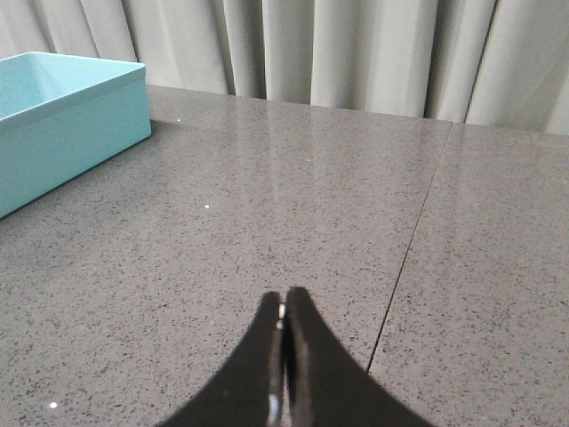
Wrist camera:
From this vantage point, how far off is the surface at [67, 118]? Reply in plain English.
The z-distance from the camera to the surface at [67, 118] is 0.510 metres.
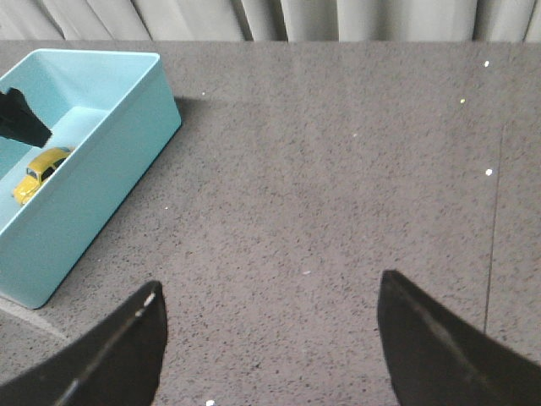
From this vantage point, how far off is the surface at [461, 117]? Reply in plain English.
The z-distance from the camera to the surface at [461, 117] is 0.483 metres.
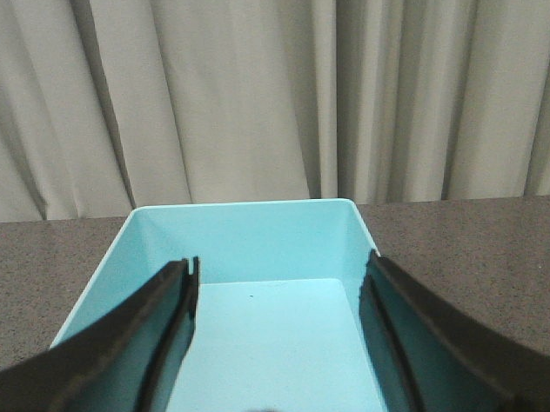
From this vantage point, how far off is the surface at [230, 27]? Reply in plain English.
The z-distance from the camera to the surface at [230, 27] is 0.574 metres.
